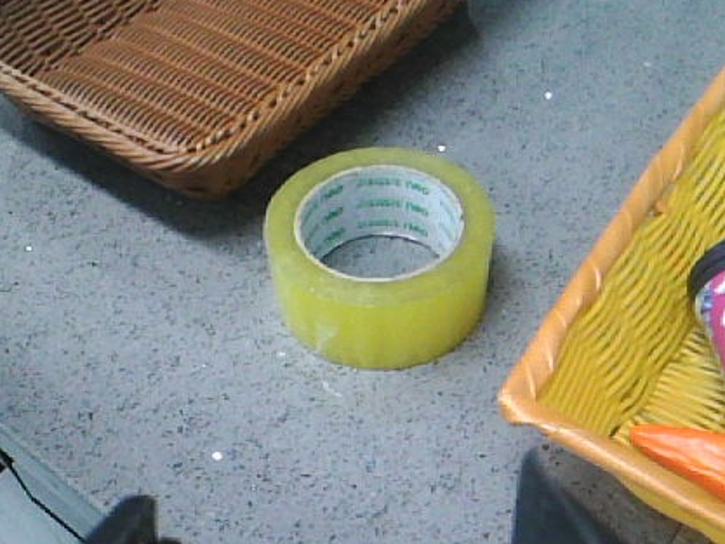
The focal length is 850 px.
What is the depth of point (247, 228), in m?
0.485
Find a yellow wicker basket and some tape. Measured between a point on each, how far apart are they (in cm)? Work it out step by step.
Yellow wicker basket: pixel (616, 358), depth ≈ 36.4 cm
Tape: pixel (400, 320), depth ≈ 38.7 cm
Difference in the image plane ≈ 9.0 cm
Depth difference = 38.7 − 36.4 = 2.3 cm
Distance = √(difference in the image plane² + depth difference²) = √(9.0² + 2.3²) = 9.3 cm
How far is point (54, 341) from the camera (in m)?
0.439
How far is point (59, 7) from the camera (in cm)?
57.6
